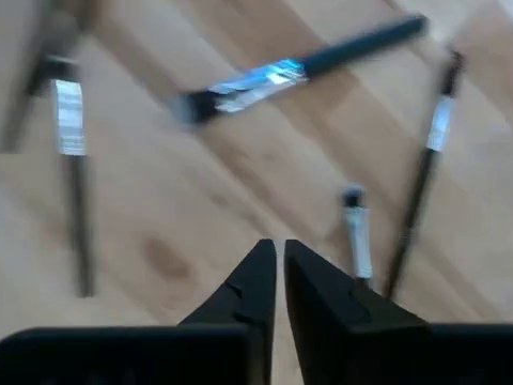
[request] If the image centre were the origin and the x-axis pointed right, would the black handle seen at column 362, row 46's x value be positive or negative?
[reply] Positive.
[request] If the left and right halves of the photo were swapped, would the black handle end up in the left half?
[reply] Yes.
